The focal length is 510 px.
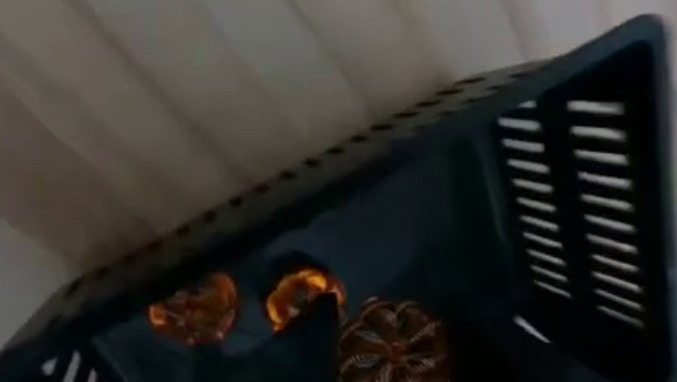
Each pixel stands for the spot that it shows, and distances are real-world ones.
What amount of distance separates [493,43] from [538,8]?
0.019 meters

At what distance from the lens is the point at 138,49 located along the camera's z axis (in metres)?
0.121

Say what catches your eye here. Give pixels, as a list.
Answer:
- black mesh bin [572,239]

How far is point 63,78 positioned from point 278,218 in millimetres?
66

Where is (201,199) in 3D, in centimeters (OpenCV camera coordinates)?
(-3.6, 0.2, 13.5)

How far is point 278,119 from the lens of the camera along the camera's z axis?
13.8 centimetres

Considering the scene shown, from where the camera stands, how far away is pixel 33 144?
0.118m

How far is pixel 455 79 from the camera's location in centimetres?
15.4

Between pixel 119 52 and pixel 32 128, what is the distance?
2.6cm

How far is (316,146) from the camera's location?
144mm

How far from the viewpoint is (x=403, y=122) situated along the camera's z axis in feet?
0.442

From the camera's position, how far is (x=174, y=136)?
0.129 m

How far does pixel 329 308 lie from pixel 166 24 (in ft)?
0.251

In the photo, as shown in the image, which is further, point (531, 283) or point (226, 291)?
point (531, 283)

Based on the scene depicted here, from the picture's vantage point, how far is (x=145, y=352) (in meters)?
0.137

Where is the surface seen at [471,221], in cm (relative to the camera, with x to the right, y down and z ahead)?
(4.3, 1.0, 16.7)

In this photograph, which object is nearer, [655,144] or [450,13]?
[655,144]

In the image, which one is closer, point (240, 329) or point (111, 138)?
point (111, 138)
